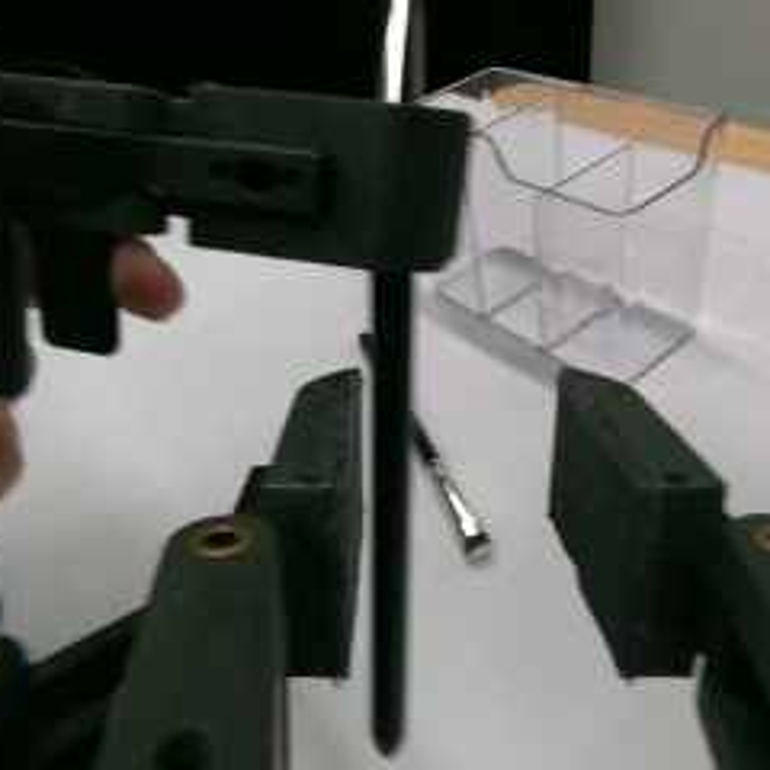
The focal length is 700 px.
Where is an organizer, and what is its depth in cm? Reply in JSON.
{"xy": [579, 264], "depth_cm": 27.4}
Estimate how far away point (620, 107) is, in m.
0.292
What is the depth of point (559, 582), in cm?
23.7
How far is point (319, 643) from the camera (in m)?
0.078
